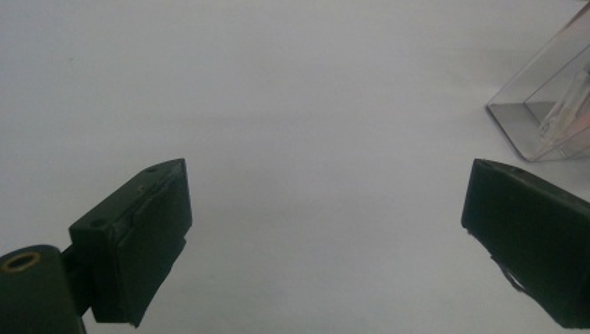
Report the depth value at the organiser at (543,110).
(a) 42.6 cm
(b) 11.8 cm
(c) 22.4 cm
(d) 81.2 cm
c
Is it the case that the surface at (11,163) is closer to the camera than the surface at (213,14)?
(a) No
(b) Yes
b
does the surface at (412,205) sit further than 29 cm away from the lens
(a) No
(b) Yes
a
